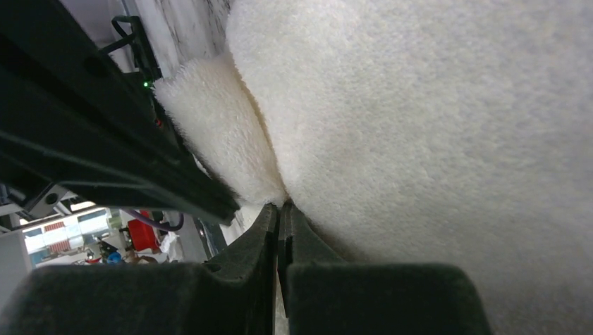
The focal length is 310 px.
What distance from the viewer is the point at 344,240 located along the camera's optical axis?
10.5 cm

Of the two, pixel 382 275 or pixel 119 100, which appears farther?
pixel 119 100

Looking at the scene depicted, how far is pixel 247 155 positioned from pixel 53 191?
0.331ft

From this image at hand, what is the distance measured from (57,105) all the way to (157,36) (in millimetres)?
254

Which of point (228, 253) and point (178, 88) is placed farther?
point (178, 88)

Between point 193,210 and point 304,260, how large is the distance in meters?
0.077

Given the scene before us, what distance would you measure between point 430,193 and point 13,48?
133 millimetres

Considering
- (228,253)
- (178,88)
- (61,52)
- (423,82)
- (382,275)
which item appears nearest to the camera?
(382,275)

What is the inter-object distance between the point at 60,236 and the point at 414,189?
394.9 centimetres

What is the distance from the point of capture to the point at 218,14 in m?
0.176

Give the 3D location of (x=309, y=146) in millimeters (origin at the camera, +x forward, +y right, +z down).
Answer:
(105, 5, -7)

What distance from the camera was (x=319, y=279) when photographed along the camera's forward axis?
0.107 feet

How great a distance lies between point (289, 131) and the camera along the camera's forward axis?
11.4cm

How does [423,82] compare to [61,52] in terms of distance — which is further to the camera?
[61,52]

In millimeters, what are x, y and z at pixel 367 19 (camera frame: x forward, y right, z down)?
(67, 16, -33)

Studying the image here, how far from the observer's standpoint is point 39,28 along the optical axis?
0.335 ft

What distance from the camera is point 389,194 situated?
0.079 m

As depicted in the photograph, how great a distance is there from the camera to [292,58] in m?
0.095

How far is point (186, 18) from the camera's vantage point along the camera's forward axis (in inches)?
8.92

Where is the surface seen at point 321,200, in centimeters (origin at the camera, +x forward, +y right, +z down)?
(10.8, 0.9, 1.2)

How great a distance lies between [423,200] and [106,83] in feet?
0.391

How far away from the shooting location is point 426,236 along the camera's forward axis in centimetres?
7.4

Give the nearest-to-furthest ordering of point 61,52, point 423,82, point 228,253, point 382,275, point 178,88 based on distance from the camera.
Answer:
point 382,275 < point 423,82 < point 228,253 < point 61,52 < point 178,88
